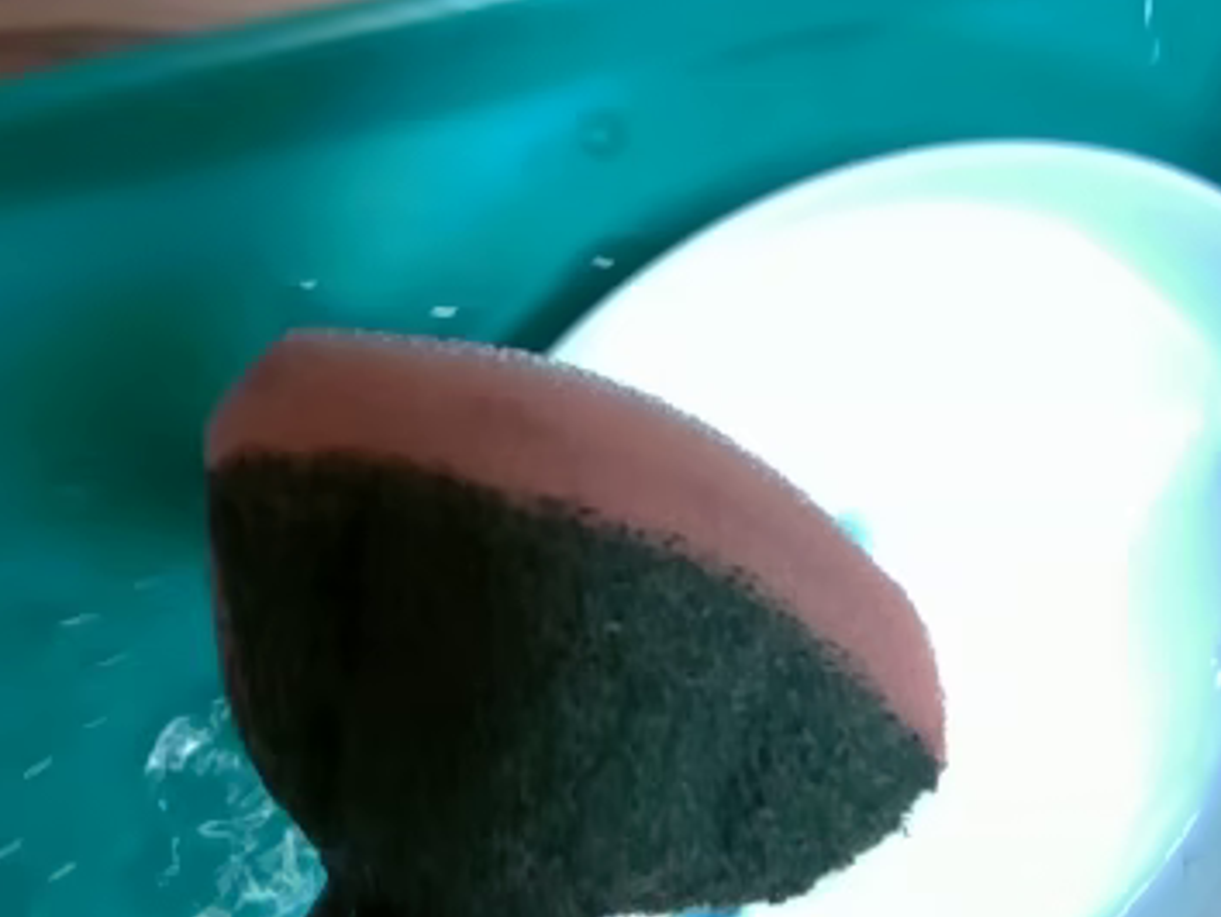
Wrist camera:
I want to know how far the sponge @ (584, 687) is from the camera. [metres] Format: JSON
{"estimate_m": 0.069}
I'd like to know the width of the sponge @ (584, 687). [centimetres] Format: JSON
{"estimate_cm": 4.0}
